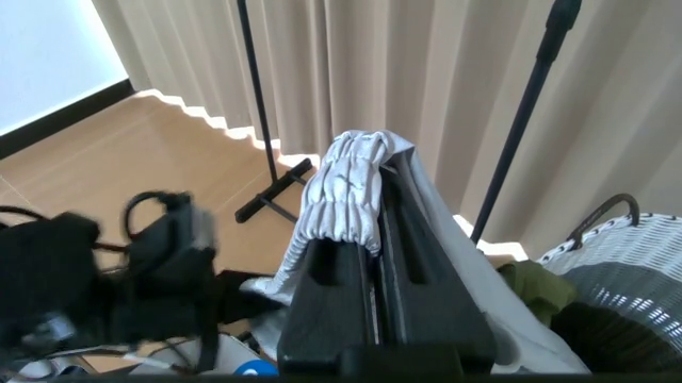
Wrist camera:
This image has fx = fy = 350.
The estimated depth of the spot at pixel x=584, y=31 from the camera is 61 centimeters.
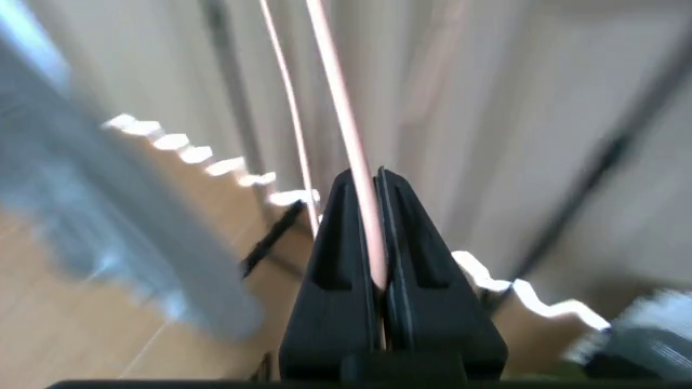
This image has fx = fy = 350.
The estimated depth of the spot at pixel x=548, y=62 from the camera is 60 centimeters.
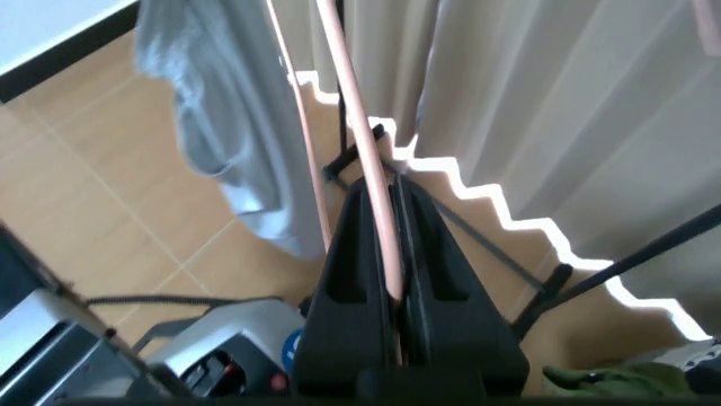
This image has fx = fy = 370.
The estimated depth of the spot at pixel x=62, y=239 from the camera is 112 centimeters.
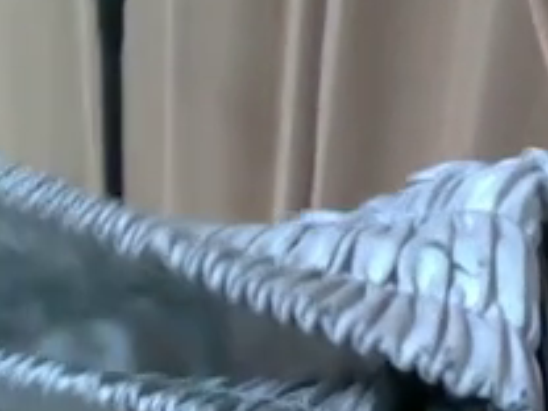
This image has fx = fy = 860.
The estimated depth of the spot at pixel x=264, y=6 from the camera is 89 centimeters.
